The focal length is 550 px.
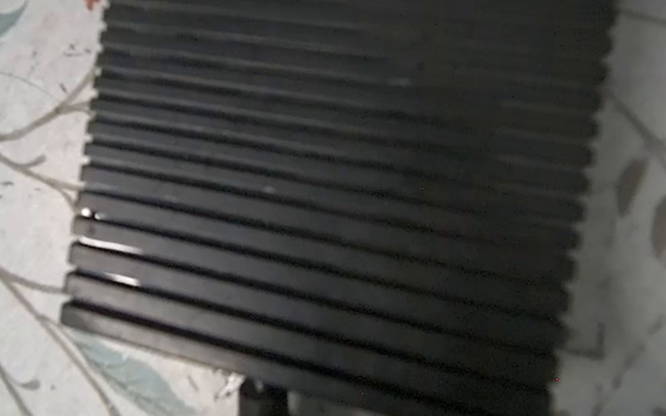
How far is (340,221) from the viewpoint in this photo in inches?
2.73

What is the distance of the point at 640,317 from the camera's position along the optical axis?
0.093 meters

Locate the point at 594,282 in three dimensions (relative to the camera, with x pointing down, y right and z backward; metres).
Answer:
(0.010, 0.040, -0.093)

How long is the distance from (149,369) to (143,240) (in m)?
0.043

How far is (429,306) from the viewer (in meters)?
0.068

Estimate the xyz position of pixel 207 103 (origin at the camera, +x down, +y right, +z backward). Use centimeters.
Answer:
(-1.3, -1.7, -7.1)

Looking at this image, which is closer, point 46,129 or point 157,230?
point 157,230

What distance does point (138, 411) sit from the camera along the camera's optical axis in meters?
0.106

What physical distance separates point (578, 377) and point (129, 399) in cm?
8.0

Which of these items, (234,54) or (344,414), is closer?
(234,54)

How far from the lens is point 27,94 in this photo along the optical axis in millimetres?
103

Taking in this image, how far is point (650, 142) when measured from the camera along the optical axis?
0.295ft

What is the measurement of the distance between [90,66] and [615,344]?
0.333 ft

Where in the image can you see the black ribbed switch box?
(356, 65)

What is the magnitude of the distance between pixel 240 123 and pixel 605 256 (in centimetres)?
6.1

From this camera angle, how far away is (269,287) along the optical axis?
72 millimetres

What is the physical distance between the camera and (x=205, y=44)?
0.071m
